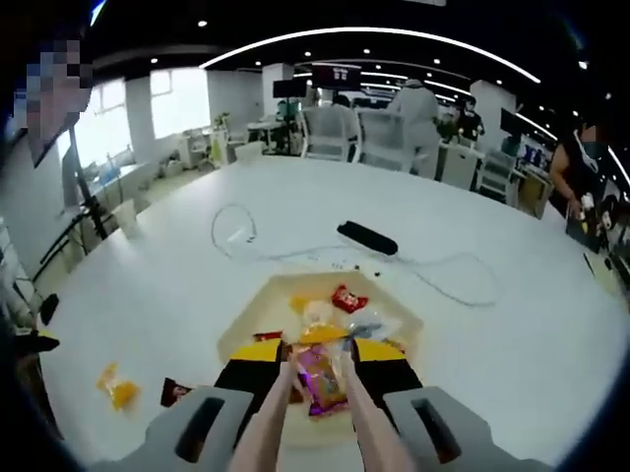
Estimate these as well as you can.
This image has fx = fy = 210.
> Is the surface at (242, 191) further back in the scene than the surface at (250, 263)? Yes or no?
yes
> Is the surface at (171, 147) further back in the scene than the surface at (208, 189)? Yes or no?
yes
> Is the surface at (372, 349) further back in the scene than the surface at (338, 254)? Yes or no?
no
> What's the distance to the surface at (325, 324) from the camera position? (Unit: inches)
The scene depth at the surface at (325, 324) is 7.9 in.
> Estimate the true distance between the surface at (242, 191) and the surface at (171, 147). (Unit: inches)
The 3D distance between the surface at (242, 191) and the surface at (171, 147) comes to 157.9 in.
